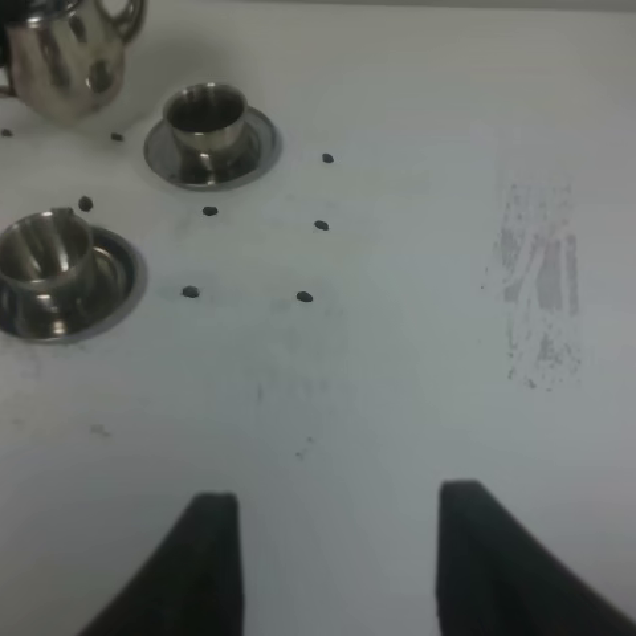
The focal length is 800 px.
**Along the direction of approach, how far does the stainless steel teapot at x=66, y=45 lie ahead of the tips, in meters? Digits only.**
0.371

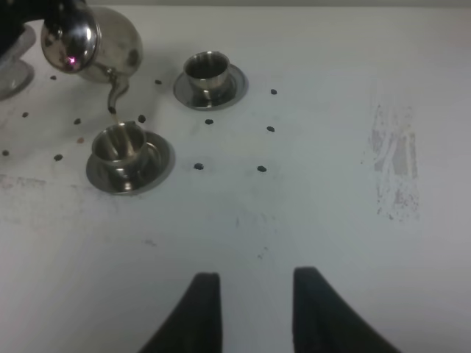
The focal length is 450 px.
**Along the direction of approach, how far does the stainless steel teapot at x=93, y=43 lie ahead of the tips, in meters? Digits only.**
0.322

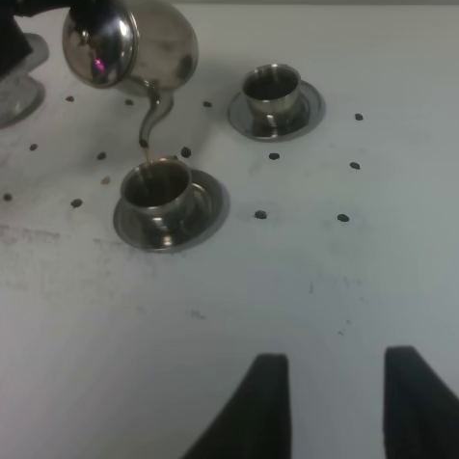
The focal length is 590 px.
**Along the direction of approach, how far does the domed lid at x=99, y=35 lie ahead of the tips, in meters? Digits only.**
0.319

